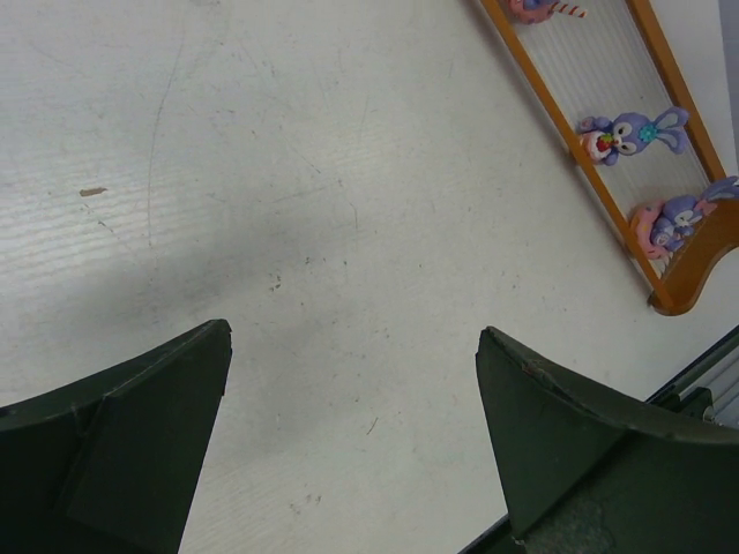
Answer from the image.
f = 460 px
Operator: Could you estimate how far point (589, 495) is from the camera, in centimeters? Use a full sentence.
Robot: Point (589, 495) sits 7.2 cm from the camera.
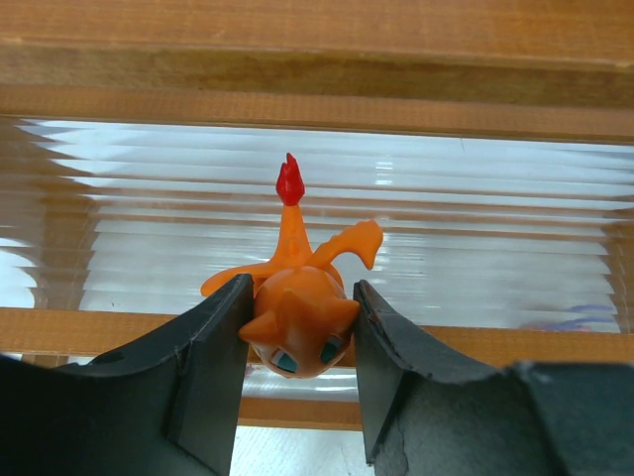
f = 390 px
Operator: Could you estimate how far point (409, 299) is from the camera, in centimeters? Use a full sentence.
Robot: Point (409, 299) sits 33.6 cm from the camera.
